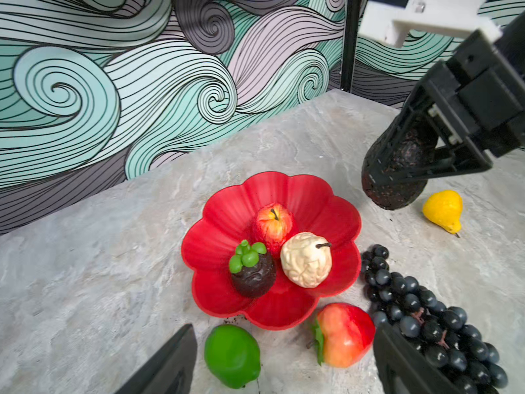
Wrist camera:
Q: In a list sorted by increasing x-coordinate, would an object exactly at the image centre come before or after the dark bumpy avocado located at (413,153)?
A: before
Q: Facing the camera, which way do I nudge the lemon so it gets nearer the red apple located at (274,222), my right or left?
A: right
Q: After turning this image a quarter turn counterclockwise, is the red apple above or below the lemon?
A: below
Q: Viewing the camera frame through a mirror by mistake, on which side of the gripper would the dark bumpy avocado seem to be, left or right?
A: left
